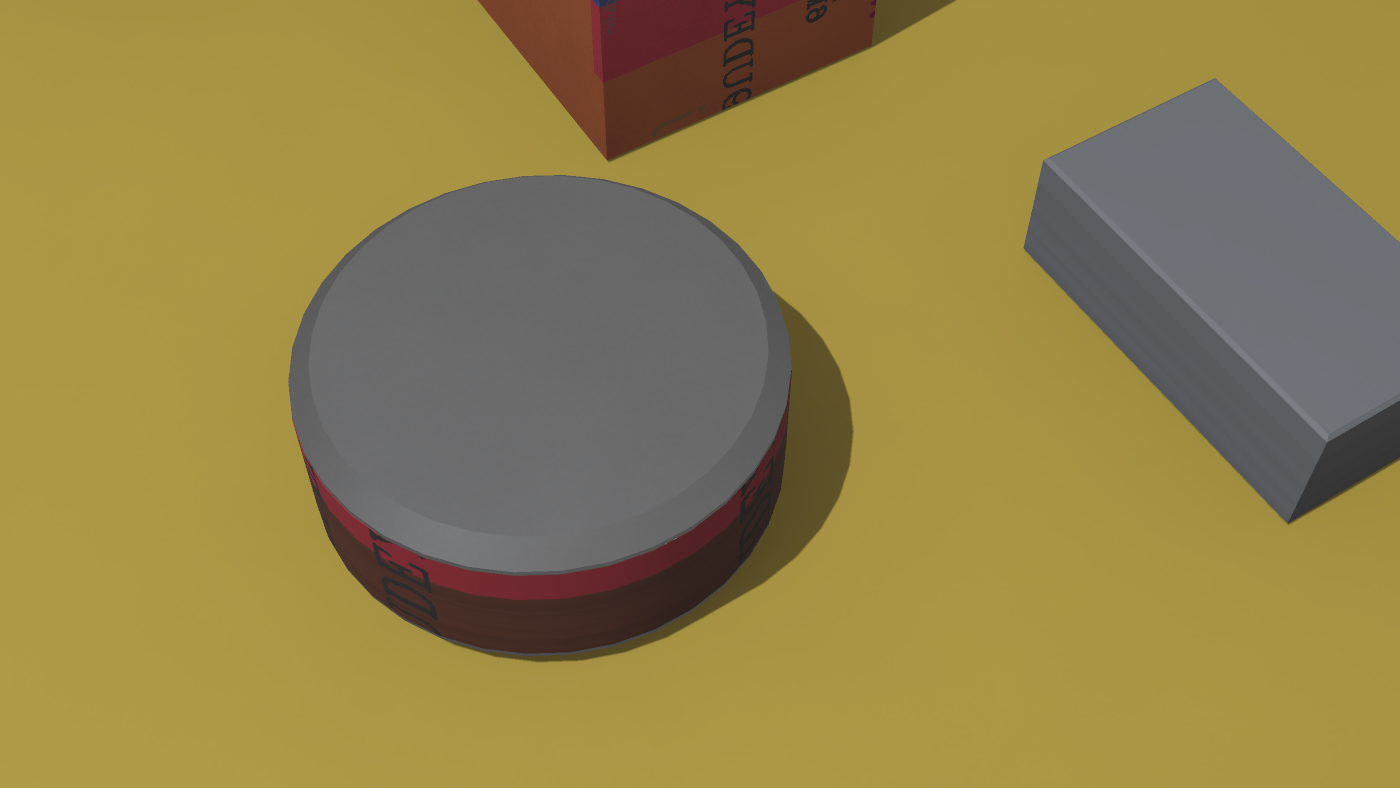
Prompt: Estimate the real-world distance between the can at (543,412) and the box at (1234,289). Tell me briefly.
Response: Just about 5.0 inches.

Prompt: camera distance: the spot at (201,243) less than the can at (543,412)?
Response: No

Prompt: Measure the spot at (439,727) to the spot at (516,395), straight line. Tell me briefly.
Response: Around 2.2 inches, point to point.

Prompt: Is the spot at (1375,116) nearer to the camera than the spot at (77,596), or the other way round? Answer in a sentence.
Response: The spot at (77,596) is nearer the lens.

Prompt: What depth would a depth sensor at the camera report for the box at (1234,289)? Answer in a sentence.
Response: It's roughly 12.8 inches from the lens.

Prompt: What's the straight distance from the spot at (77,596) over to the spot at (201,243)? Tell me briefly.
Response: Around 3.2 inches, point to point.

Prompt: What's the distance to the spot at (745,346) from the camera position? Tell me briefly.
Response: About 12.1 inches from the camera.

